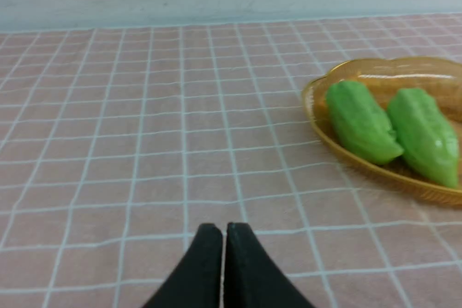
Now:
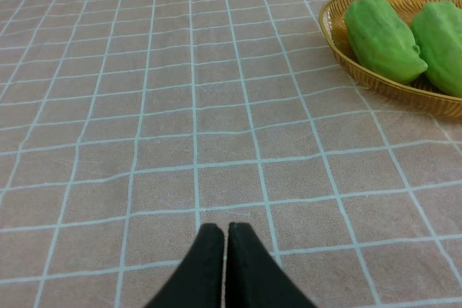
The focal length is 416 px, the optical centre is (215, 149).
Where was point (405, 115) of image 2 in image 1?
[383, 193]
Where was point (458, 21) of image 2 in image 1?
[429, 109]
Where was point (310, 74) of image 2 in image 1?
[295, 147]
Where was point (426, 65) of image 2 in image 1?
[401, 150]
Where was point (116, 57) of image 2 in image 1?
[110, 120]
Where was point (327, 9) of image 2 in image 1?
[309, 87]
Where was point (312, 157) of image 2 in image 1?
[297, 231]
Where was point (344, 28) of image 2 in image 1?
[325, 107]
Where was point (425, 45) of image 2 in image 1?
[400, 130]
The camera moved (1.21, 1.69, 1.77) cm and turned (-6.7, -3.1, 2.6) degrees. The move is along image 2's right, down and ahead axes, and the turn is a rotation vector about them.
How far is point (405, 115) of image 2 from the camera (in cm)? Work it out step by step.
Same point in image 1: (383, 193)
Lens distortion: small
Corrected for the turn = (383, 193) rotated by (6.7, 3.1, -2.6) degrees = (410, 136)
Disparity in y = 136 - 115 = 21 px
Pixels from centre = 136 - 149 = -13 px
Depth = (focal length * move down - pixels from centre * move ahead) / disparity = (416 * 1.69 - (-13) * 1.77) / 21 = (703.04 - (-23.01)) / 21 = 726.05 / 21 = 34.6 cm
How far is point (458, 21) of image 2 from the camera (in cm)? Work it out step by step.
Same point in image 1: (429, 109)
Lens distortion: small
Corrected for the turn = (429, 109) rotated by (6.7, 3.1, -2.6) degrees = (460, 46)
Disparity in y = 46 - 21 = 25 px
Pixels from centre = 46 - 149 = -103 px
Depth = (focal length * move down - pixels from centre * move ahead) / disparity = (416 * 1.69 - (-103) * 1.77) / 25 = (703.04 - (-182.31)) / 25 = 885.35 / 25 = 35.4 cm
